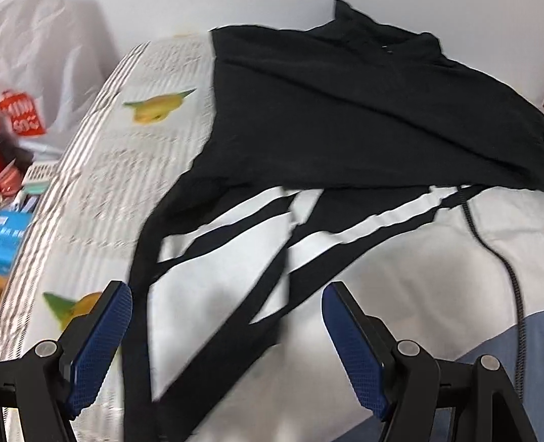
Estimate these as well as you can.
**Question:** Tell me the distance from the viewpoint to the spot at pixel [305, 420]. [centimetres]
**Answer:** roughly 15 centimetres

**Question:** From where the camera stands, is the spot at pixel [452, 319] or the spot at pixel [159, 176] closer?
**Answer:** the spot at pixel [452, 319]

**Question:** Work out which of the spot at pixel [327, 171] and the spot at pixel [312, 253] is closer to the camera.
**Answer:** the spot at pixel [312, 253]

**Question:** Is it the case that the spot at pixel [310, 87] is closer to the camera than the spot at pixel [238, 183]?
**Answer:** no

